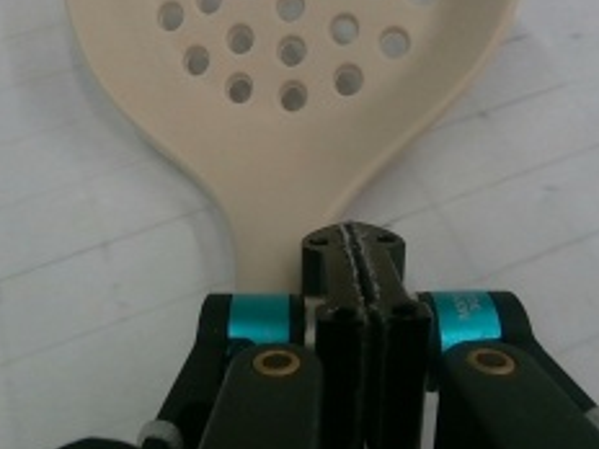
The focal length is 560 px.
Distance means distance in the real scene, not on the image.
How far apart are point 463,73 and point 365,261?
3.9cm

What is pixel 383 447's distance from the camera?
75 mm

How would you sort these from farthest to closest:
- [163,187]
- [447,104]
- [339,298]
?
[163,187]
[447,104]
[339,298]

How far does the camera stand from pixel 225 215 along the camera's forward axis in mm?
103

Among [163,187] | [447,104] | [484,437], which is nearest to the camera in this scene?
[484,437]

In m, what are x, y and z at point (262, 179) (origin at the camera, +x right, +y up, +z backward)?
(-0.007, 0.008, -0.104)

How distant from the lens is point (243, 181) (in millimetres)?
104

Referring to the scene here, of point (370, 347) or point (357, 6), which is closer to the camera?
point (370, 347)

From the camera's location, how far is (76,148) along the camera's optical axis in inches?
5.36

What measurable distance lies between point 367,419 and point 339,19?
7.4 cm

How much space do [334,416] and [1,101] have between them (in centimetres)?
12.3

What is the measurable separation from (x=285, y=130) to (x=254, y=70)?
0.55 inches

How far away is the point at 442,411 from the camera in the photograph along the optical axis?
0.226ft

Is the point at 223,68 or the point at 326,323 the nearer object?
the point at 326,323

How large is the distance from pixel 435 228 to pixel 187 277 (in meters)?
0.053

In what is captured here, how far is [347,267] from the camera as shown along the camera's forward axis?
86 millimetres

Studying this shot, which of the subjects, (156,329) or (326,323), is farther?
(156,329)

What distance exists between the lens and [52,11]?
0.540ft

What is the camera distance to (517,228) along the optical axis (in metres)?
0.119

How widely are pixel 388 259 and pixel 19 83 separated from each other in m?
0.116

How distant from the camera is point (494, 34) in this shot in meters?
0.097

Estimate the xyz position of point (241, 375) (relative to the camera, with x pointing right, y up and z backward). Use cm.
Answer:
(-0.7, -1.8, -6.6)

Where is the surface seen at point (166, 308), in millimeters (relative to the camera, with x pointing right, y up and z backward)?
(-27, -17, -113)
